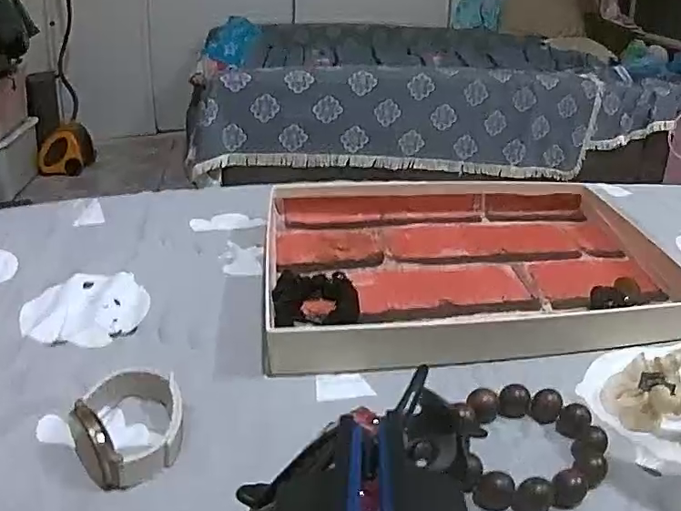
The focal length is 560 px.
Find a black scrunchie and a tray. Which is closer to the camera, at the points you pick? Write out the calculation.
Black scrunchie: pixel (290, 290), depth ≈ 39.3 cm
Tray: pixel (492, 335), depth ≈ 35.0 cm
Comparison: 35.0 < 39.3
Closer: tray
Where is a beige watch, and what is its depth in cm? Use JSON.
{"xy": [114, 471], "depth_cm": 24.8}
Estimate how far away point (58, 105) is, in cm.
281.6
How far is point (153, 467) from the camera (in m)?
0.264
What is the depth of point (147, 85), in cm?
321.4
